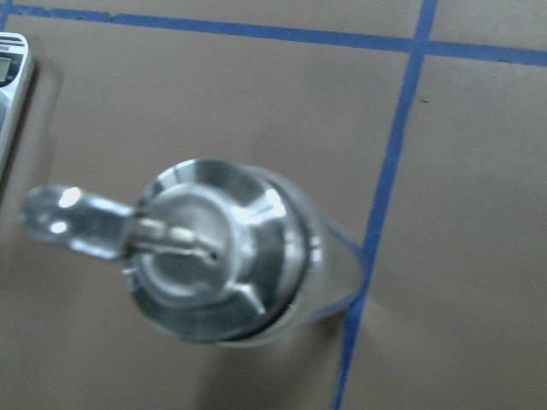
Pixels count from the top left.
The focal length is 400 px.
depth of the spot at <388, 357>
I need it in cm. Looks like 24.1 cm.
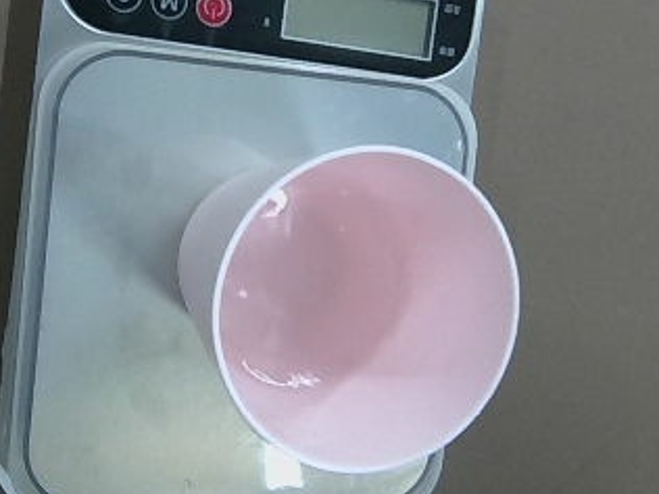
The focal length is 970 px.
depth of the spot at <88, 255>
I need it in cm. Looks like 29.5 cm.
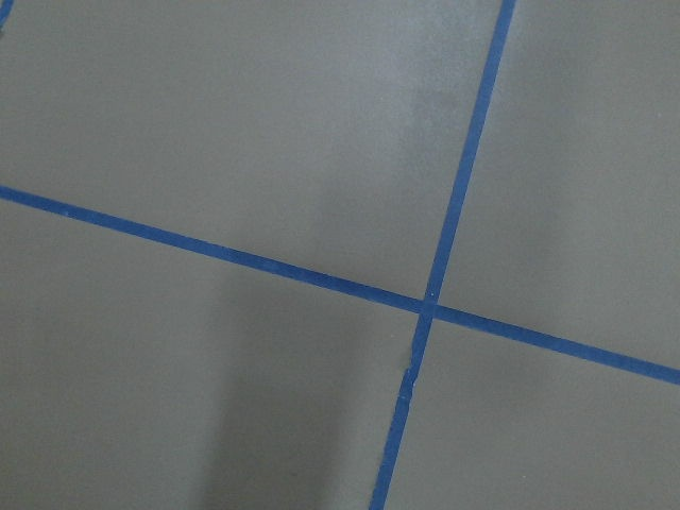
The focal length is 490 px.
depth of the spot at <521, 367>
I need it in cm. Looks like 34.4 cm.
